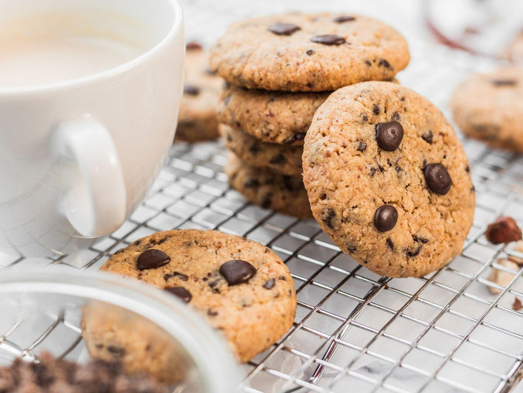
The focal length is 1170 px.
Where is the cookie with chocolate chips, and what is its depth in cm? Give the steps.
Pixel: (203, 287)
Endpoints: (83, 316), (291, 279)
Span in the image = √((291 − 83)² + (316 − 279)²) = 211 px
True span ≈ 6.5 cm
Depth = focal length × true span ÷ span in the image = 1170 × 6.5 ÷ 211 = 36.0 cm
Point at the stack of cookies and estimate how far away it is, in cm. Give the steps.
Pixel: (291, 92)
Endpoints: (230, 186), (343, 15)
Span in the image = √((343 − 230)² + (186 − 15)²) = 205 px
True span ≈ 7.1 cm
Depth = focal length × true span ÷ span in the image = 1170 × 7.1 ÷ 205 = 40.5 cm
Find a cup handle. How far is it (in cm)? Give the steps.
Pixel: (95, 181)
Endpoints: (84, 117), (101, 234)
Span in the image = √((101 − 84)² + (234 − 117)²) = 118 px
True span ≈ 3.5 cm
Depth = focal length × true span ÷ span in the image = 1170 × 3.5 ÷ 118 = 34.7 cm
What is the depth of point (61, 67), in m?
0.394
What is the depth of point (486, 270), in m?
0.412
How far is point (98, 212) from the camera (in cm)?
35.2
